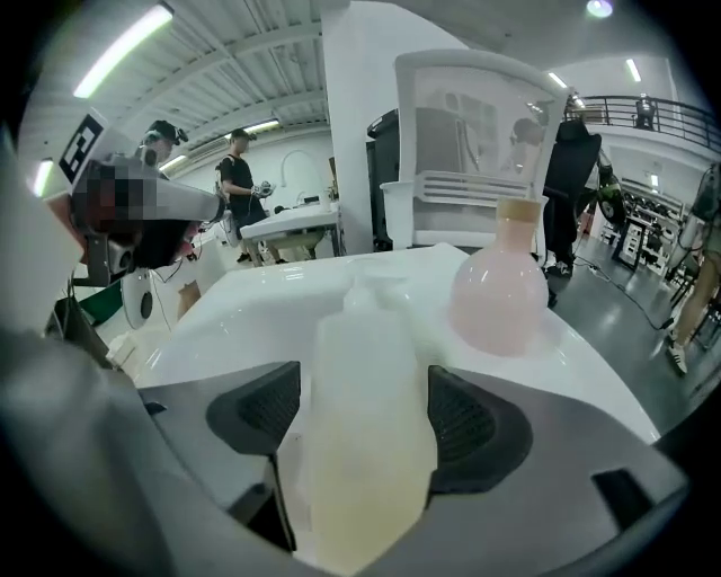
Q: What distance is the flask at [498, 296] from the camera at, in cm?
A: roughly 10.2 centimetres
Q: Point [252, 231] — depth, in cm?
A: roughly 71.8 centimetres
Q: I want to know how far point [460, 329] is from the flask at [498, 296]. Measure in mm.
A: roughly 41 millimetres
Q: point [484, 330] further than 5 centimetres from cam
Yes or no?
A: yes
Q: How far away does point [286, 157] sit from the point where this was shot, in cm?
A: roughly 337.4 centimetres
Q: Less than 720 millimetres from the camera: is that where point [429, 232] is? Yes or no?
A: yes
